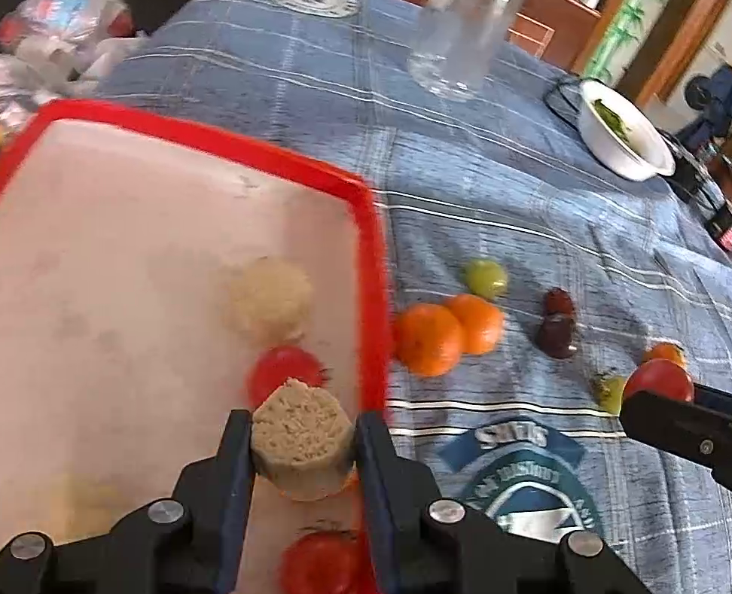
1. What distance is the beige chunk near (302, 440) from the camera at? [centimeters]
The camera is separated from the beige chunk near (302, 440) by 10.6 centimeters.
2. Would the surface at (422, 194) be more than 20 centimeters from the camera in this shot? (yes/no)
Yes
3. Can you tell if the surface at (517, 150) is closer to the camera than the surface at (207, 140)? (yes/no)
No
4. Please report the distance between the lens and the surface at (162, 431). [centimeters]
The distance from the camera to the surface at (162, 431) is 17.1 centimeters.
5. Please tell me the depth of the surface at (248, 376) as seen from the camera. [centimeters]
Along the camera's viewing axis, the surface at (248, 376) is 20.0 centimeters out.
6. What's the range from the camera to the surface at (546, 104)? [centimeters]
The range from the camera to the surface at (546, 104) is 54.3 centimeters.
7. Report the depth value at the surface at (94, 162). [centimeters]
The distance between the lens and the surface at (94, 162) is 22.2 centimeters.
